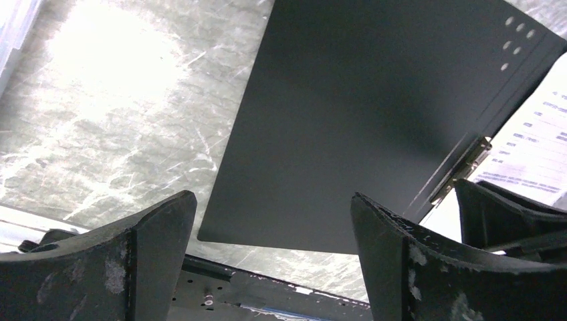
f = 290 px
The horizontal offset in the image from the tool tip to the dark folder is 10 cm to the right.
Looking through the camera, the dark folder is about 25 cm away.
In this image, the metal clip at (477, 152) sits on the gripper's right.
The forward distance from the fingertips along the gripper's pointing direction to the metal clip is 13 cm.
